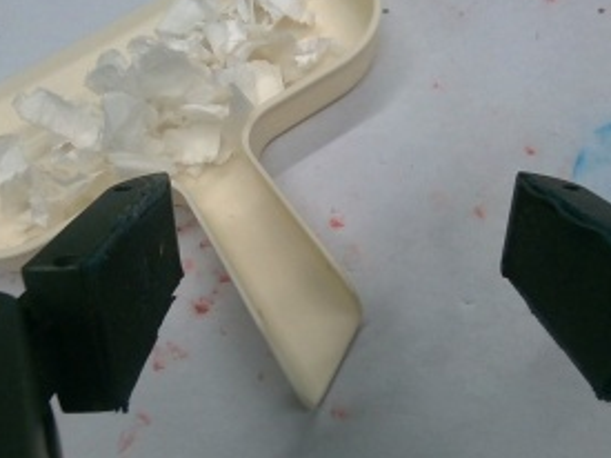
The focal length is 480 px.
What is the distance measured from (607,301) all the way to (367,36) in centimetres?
12.2

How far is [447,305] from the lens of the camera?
0.14 metres

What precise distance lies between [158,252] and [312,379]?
0.208 ft

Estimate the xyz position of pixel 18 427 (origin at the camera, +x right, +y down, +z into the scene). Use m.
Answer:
(-0.031, 0.022, 0.053)

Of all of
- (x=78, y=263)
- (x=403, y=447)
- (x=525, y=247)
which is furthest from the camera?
(x=403, y=447)

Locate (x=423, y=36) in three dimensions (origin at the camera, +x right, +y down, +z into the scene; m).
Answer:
(0.046, -0.075, 0.188)

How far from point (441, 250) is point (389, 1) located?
11.2cm

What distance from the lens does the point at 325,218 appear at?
0.527ft

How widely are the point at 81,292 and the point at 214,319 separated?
80 millimetres

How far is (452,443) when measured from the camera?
0.413ft

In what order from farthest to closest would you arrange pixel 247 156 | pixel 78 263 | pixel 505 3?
pixel 505 3 → pixel 247 156 → pixel 78 263

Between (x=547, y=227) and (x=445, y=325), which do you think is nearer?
(x=547, y=227)

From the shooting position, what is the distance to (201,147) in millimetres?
180

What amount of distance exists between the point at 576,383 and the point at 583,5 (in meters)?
0.14

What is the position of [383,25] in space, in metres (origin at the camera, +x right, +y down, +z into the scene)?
(0.031, -0.082, 0.194)

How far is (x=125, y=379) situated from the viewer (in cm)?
8.3

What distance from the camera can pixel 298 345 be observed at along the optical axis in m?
0.14

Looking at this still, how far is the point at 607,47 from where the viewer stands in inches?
6.76

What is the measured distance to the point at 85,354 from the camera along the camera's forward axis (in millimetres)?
77

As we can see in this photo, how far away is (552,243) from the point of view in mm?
92

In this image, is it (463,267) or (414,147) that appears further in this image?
(414,147)

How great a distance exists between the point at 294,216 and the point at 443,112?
6.6 centimetres

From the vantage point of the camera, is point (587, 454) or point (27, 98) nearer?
point (587, 454)
